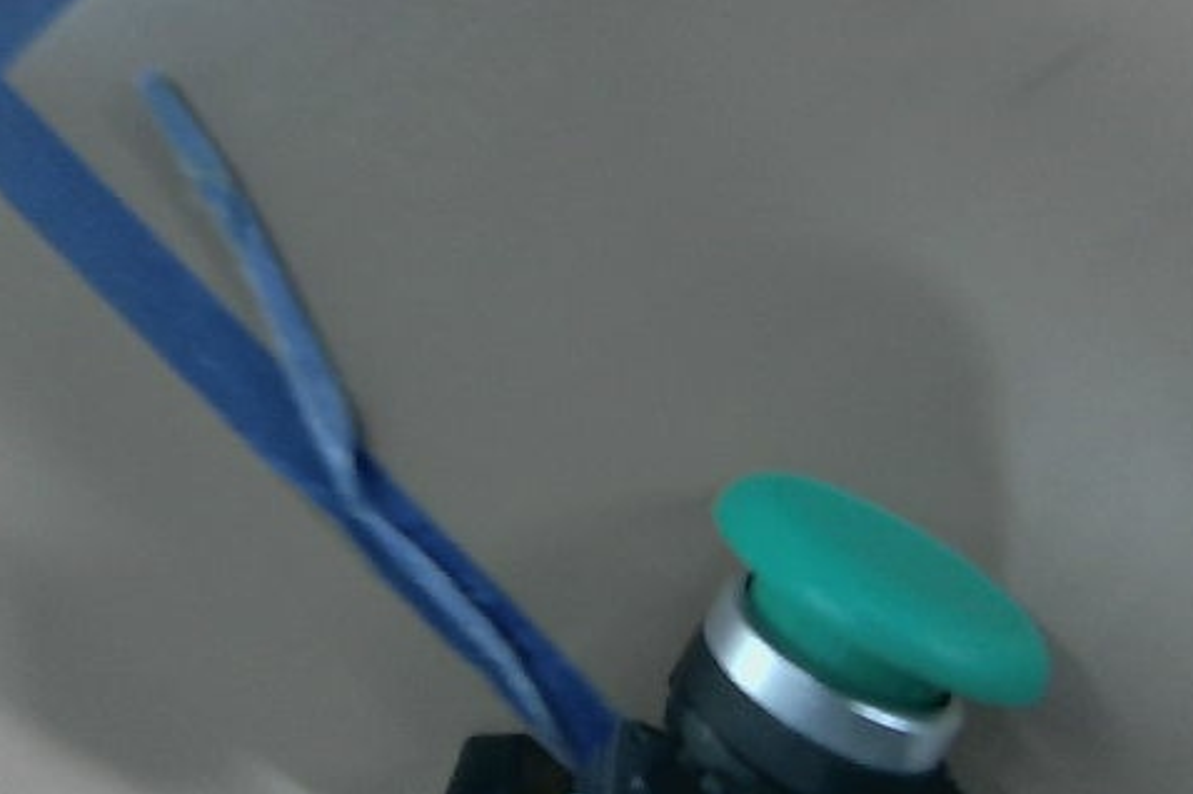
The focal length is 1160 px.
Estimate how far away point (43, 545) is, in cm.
14.5
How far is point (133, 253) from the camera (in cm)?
13.9
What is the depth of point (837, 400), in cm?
14.6
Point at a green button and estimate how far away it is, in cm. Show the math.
Position in the image: (867, 600)
Edge pixels: (714, 506), (1029, 704)
Size in the image = √((1029 − 714)² + (704 − 506)²) = 372 px
Actual size ≈ 4.2 cm
Depth = focal length × actual size ÷ size in the image = 1160 × 4.2 ÷ 372 = 13.1 cm
